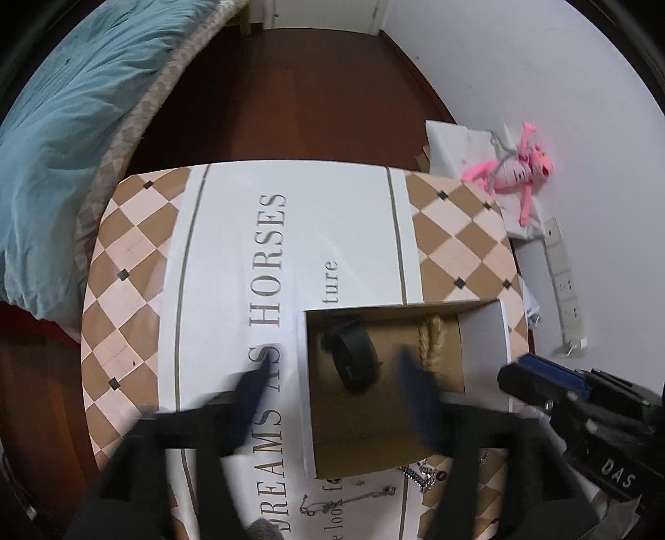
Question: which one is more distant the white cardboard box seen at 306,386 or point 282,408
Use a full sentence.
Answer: Of the white cardboard box seen at 306,386 and point 282,408, the one farther from the camera is point 282,408.

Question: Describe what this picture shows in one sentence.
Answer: A gripper hovers over a table with a lettered, checkered covering and an open box holding a black band-like item, in a room with a bed, a dark wooden floor and a pink plush toy by the wall.

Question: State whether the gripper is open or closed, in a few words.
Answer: The gripper is open.

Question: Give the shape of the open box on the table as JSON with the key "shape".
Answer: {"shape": "rectangular"}

